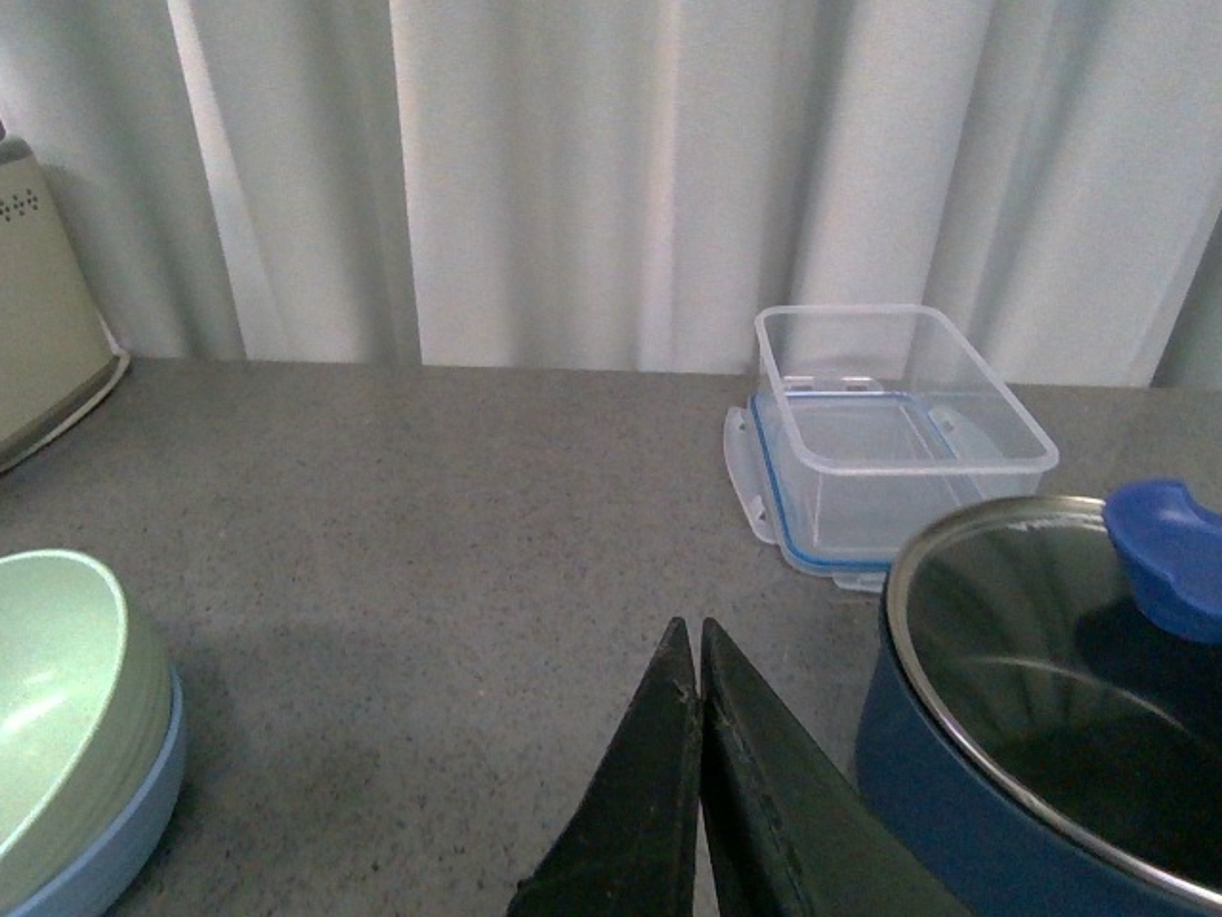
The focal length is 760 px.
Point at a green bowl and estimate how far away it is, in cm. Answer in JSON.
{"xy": [83, 658], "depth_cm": 29.1}
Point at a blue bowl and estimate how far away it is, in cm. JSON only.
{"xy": [104, 870], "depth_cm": 22.7}
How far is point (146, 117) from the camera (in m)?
0.555
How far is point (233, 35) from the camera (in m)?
0.490
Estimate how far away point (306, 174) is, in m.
0.549
